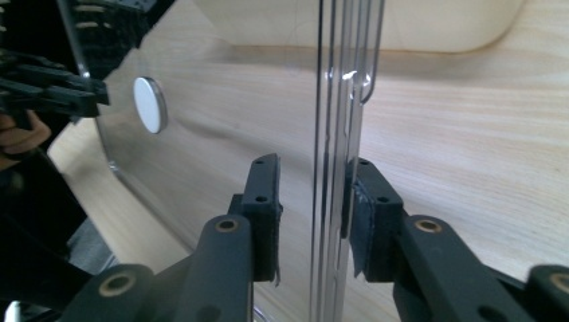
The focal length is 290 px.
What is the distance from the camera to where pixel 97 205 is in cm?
31.2

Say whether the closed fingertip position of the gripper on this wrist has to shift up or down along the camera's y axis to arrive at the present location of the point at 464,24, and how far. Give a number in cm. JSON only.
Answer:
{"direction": "up", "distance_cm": 8.5}

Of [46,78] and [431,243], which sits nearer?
[431,243]

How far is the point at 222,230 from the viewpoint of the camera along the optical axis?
6.7cm

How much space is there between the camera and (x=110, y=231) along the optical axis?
27.5 centimetres

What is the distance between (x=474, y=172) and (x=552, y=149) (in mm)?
32

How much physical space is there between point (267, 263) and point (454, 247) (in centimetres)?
4.4

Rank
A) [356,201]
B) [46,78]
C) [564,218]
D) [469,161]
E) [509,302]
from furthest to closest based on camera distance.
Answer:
[46,78], [469,161], [564,218], [356,201], [509,302]

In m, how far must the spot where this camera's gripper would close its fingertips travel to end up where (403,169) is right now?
0.078

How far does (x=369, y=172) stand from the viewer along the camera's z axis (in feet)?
0.297

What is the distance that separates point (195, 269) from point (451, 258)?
0.051 meters

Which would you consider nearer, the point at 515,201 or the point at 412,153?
the point at 515,201

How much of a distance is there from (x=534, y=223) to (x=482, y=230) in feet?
0.063

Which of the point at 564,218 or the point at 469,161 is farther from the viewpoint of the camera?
the point at 469,161

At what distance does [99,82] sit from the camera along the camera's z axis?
277 millimetres

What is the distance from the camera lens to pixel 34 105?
261 millimetres

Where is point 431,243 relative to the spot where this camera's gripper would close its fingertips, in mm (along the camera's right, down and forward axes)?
(23, 10, -49)

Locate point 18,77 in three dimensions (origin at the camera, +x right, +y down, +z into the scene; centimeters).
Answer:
(-25.8, -8.2, 28.1)

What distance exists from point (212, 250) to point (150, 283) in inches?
0.51

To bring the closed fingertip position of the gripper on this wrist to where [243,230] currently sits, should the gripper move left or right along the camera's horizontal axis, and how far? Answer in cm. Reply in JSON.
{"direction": "left", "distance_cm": 1.8}

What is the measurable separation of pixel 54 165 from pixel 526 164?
0.574 metres

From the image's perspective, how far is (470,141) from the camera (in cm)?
15.3

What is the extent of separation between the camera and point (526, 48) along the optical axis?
0.537ft

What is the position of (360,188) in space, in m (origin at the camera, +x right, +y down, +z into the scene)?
(0.022, 0.008, 0.084)

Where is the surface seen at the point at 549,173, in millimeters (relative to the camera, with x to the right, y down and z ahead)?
(119, 5, 129)

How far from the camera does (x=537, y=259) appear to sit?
11.6 centimetres

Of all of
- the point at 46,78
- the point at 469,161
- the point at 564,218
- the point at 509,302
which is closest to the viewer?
the point at 509,302
